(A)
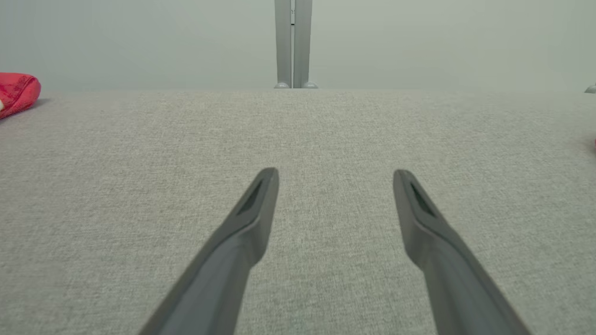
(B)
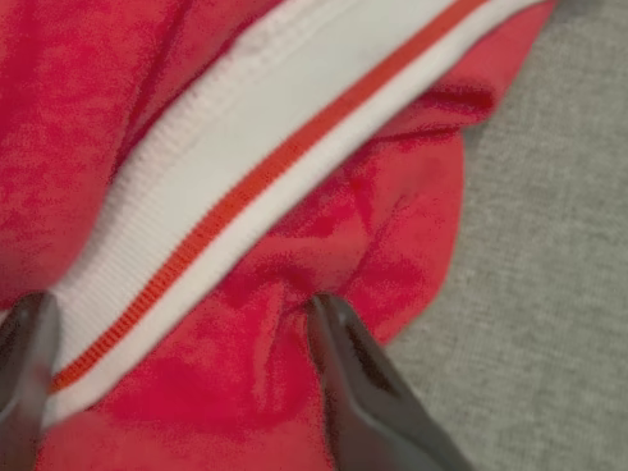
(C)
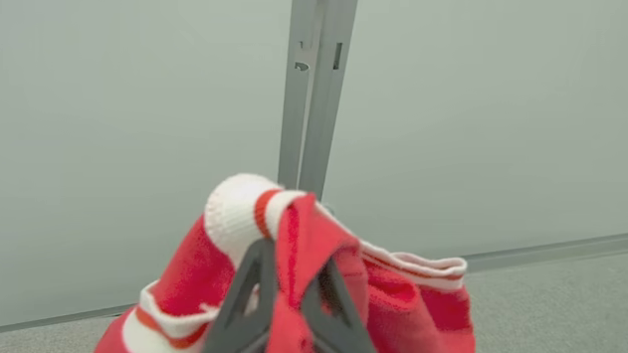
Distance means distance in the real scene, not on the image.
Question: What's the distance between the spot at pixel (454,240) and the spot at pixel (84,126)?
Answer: Straight line: 66.7 centimeters.

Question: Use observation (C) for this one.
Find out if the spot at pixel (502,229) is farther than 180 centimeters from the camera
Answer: No

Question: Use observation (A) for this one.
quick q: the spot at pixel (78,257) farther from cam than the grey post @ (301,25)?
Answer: No

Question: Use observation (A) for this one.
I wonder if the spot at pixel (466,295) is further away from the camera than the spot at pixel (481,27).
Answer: No

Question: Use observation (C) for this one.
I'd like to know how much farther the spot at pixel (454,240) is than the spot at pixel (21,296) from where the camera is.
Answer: It's 24.6 centimeters farther away.

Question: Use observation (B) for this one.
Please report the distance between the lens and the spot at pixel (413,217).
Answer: It's roughly 11.4 centimeters from the lens.

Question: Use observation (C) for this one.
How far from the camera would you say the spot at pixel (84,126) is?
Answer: 57.4 centimeters, roughly.

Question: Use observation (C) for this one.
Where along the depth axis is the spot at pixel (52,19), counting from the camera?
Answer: It's about 50.1 centimeters away.

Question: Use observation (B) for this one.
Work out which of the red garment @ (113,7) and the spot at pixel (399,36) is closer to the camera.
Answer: Should be the red garment @ (113,7).

